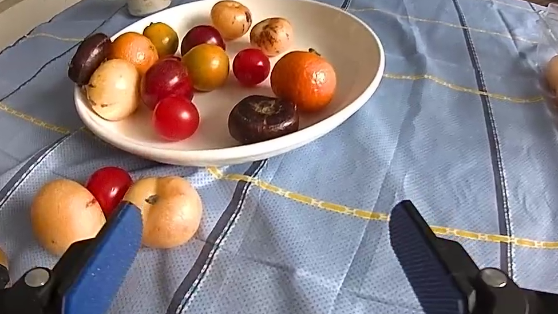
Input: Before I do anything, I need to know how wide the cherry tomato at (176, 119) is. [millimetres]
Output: 31 millimetres
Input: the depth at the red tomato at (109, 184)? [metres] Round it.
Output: 0.18 metres
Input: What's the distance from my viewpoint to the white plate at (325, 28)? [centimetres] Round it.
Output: 34 centimetres
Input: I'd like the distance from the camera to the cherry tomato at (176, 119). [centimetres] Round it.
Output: 22 centimetres
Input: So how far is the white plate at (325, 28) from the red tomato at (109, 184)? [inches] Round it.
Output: 10 inches
